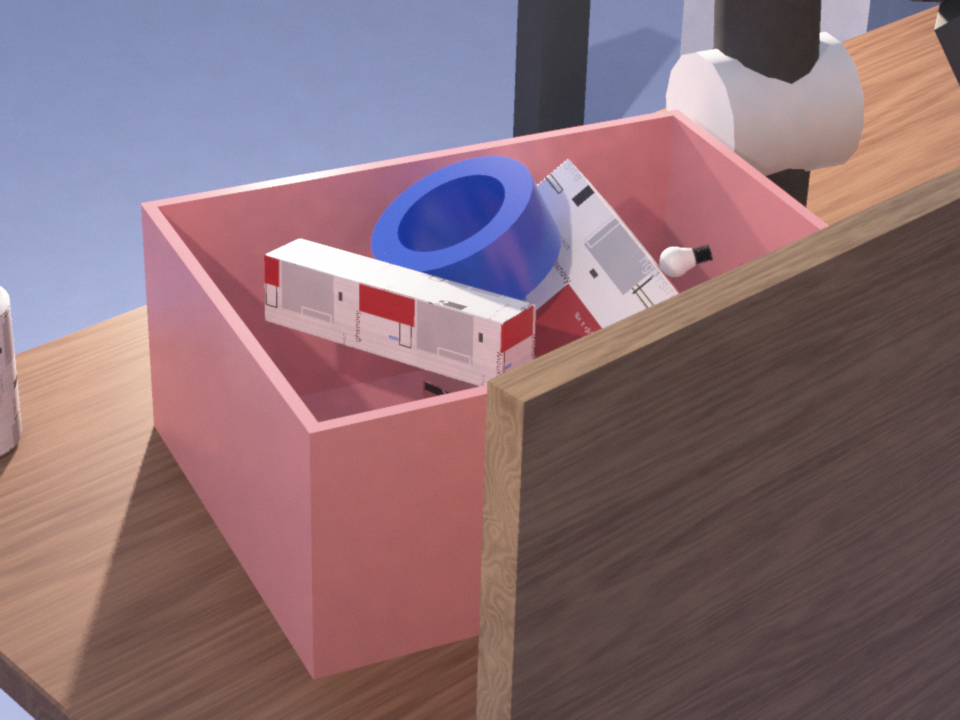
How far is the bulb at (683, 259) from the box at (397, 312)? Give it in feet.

0.7 feet

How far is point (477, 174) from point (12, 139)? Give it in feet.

6.9 feet

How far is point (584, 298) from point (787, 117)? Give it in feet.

0.8 feet

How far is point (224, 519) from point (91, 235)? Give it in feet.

5.9 feet

